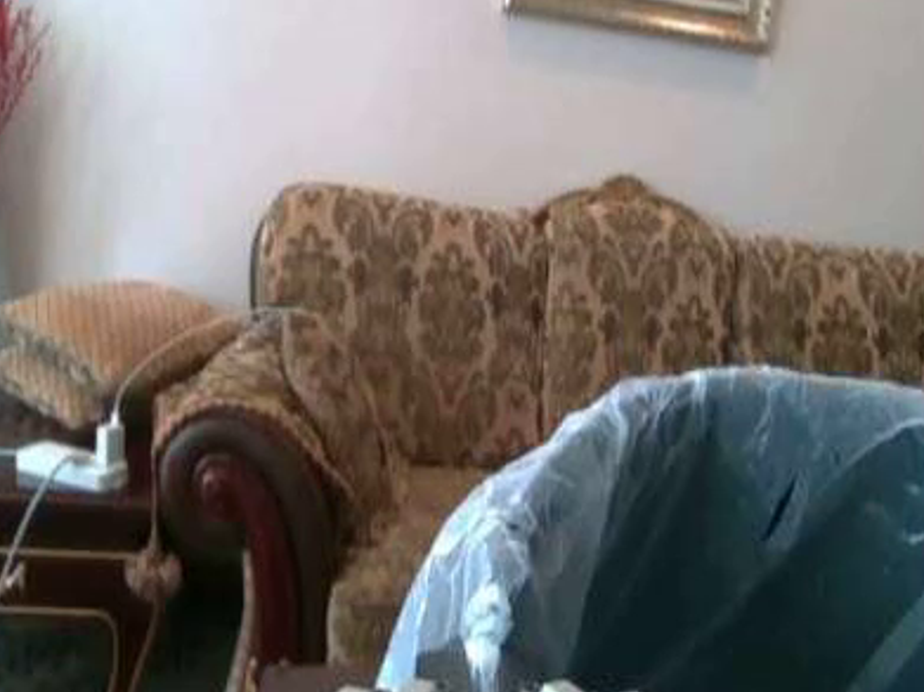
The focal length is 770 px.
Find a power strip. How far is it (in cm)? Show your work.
Location: (86, 473)
Opposite edges: (17, 454), (127, 481)
Size in the image = √((127 - 17)² + (481 - 454)²) = 113 px
Physical size ≈ 22.8 cm
Depth = focal length · physical size / size in the image = 770 · 22.8 / 113 = 155.4 cm
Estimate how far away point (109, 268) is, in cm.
220.6
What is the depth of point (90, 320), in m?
1.782
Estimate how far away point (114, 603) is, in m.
1.489
